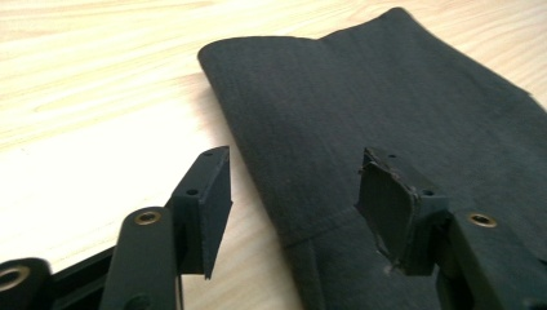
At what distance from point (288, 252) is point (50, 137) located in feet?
0.479

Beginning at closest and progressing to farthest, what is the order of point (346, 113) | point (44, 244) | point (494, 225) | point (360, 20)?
1. point (494, 225)
2. point (44, 244)
3. point (346, 113)
4. point (360, 20)

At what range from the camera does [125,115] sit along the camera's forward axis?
17.1 centimetres

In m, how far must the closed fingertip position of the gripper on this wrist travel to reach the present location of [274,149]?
0.047

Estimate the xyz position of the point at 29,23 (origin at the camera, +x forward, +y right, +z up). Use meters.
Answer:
(0.191, -0.168, 0.090)

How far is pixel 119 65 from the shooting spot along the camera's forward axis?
0.617 ft

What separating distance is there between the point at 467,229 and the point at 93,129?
0.600 ft

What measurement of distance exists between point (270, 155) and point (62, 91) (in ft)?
0.443

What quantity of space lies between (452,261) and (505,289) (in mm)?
17

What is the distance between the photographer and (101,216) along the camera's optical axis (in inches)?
5.60

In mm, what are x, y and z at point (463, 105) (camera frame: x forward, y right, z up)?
(216, 148, 39)

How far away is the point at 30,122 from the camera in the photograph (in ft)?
0.520

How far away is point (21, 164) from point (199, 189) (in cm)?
13.3

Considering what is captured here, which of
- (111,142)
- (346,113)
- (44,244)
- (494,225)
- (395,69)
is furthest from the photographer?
(395,69)

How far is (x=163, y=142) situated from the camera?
167mm

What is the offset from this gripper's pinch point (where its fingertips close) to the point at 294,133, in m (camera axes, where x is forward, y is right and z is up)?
(0.052, 0.003, 0.020)

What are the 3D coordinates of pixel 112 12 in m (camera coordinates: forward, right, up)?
(0.210, -0.121, 0.108)

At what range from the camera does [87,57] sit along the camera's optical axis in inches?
7.34

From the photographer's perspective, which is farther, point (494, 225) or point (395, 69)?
point (395, 69)

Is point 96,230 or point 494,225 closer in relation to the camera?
point 494,225

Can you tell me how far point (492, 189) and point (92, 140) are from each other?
252 millimetres

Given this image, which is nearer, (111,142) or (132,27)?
(111,142)

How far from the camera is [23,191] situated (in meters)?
0.141

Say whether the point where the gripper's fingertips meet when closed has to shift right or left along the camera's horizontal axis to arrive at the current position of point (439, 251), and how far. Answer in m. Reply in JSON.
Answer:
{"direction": "right", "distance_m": 0.033}

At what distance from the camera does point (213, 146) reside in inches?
6.76

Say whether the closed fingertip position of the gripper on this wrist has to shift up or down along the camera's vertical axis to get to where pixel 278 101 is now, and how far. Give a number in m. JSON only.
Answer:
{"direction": "up", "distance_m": 0.040}

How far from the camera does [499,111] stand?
0.708 ft
